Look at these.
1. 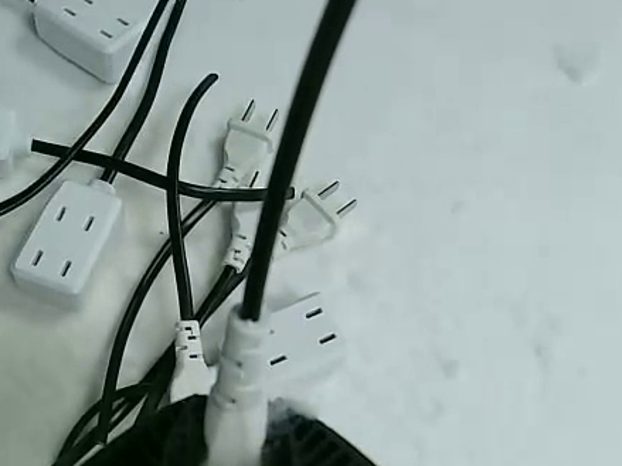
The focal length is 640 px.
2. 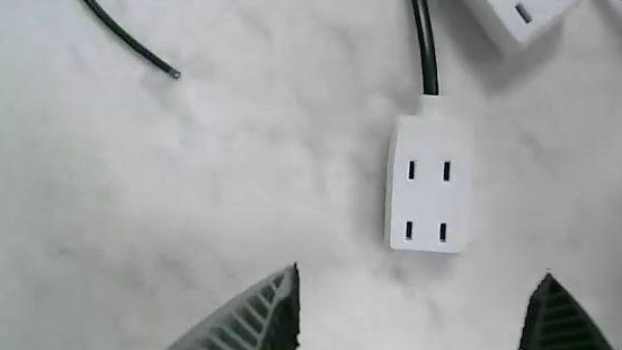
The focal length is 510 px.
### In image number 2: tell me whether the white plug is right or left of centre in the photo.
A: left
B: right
B

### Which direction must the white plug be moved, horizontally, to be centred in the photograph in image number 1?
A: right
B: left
A

